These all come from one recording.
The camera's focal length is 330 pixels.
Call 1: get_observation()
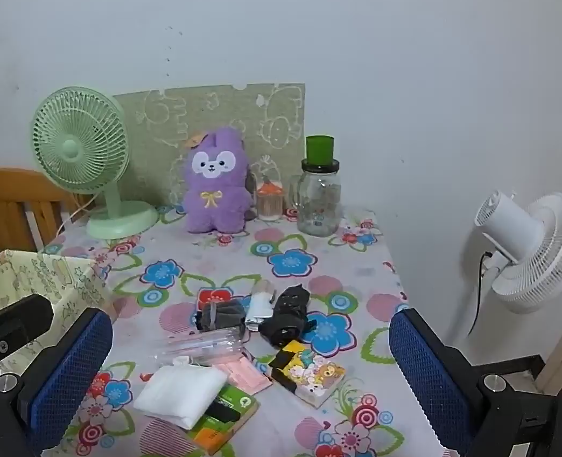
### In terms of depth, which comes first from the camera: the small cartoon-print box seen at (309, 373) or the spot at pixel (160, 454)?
spot at pixel (160, 454)

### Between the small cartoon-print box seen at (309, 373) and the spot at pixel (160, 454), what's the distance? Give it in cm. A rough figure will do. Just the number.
17

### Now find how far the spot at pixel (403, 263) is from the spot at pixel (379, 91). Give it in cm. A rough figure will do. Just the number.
43

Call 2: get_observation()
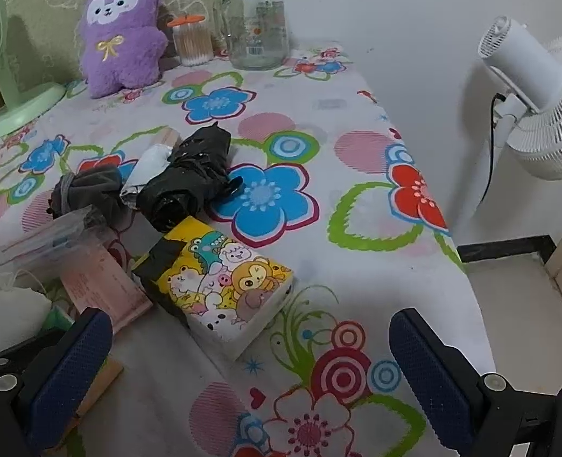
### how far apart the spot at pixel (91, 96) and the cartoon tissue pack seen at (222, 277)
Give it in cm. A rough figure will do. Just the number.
42

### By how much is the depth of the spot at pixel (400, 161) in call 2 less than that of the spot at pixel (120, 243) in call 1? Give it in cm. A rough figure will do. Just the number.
36

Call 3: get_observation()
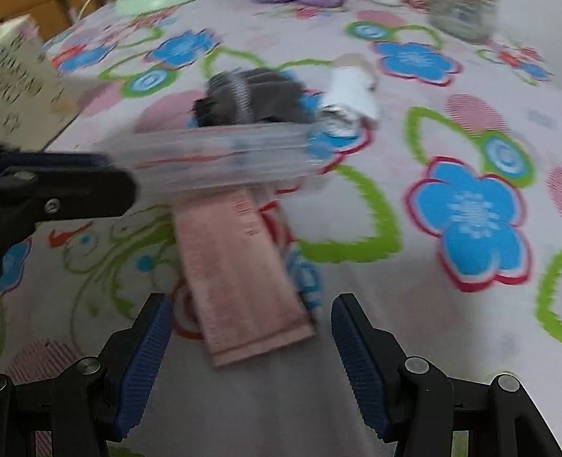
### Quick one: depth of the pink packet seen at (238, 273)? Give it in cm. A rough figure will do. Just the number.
13

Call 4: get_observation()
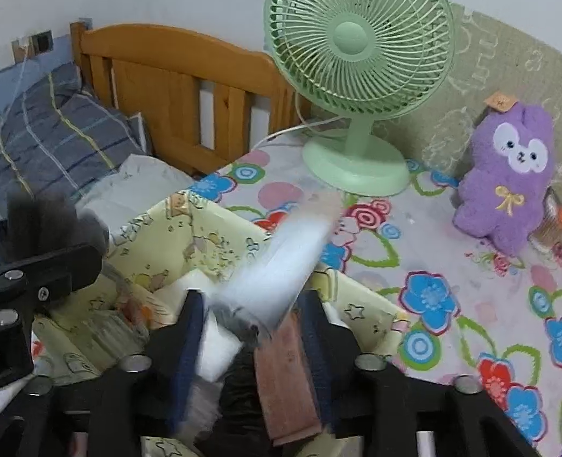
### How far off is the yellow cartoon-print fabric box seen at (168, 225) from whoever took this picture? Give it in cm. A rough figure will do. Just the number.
25

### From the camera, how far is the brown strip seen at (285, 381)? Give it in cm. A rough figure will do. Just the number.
19

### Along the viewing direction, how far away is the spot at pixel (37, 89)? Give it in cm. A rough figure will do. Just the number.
82

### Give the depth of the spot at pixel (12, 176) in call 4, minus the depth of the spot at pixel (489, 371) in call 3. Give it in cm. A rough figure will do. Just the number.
55

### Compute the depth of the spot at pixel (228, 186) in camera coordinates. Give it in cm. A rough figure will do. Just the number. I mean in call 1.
64

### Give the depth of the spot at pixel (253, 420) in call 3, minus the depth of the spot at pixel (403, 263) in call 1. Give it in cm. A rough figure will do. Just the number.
-71

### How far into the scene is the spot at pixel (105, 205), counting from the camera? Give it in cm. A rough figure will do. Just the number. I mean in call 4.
49

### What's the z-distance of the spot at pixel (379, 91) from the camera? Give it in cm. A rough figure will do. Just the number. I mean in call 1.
64

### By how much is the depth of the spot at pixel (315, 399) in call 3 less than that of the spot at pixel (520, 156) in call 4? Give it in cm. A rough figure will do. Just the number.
24

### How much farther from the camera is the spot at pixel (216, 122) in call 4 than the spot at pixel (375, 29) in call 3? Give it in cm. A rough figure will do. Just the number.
45

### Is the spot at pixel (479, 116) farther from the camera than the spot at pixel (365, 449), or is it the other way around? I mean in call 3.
spot at pixel (479, 116)

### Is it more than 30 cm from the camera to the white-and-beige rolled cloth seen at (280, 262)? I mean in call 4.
No.

